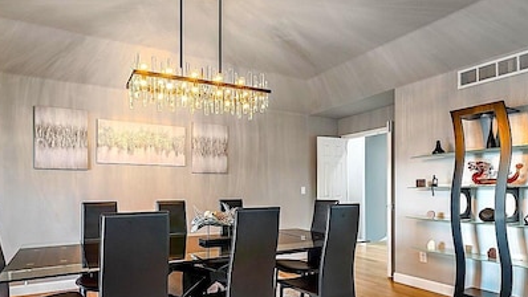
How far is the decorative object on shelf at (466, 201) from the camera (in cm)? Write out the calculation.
Edge pixels: (466, 188), (465, 219)
Real span ≈ 33.0 cm
Span in the image = √((466 - 465)² + (219 - 188)²) = 31 px
Focal length ≈ 350 px
Distance from the camera = focal length · real span / span in the image = 350 · 33.0 / 31 = 372.6 cm
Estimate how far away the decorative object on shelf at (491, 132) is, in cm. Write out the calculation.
Edge pixels: (492, 116), (491, 148)
Real span ≈ 31.4 cm
Span in the image = √((492 - 491)² + (148 - 116)²) = 32 px
Distance from the camera = focal length · real span / span in the image = 350 · 31.4 / 32 = 343.4 cm
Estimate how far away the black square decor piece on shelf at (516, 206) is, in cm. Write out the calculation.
Edge pixels: (513, 188), (513, 223)
Real span ≈ 33.0 cm
Span in the image = 223 - 188 = 35 px
Distance from the camera = focal length · real span / span in the image = 350 · 33.0 / 35 = 330.0 cm
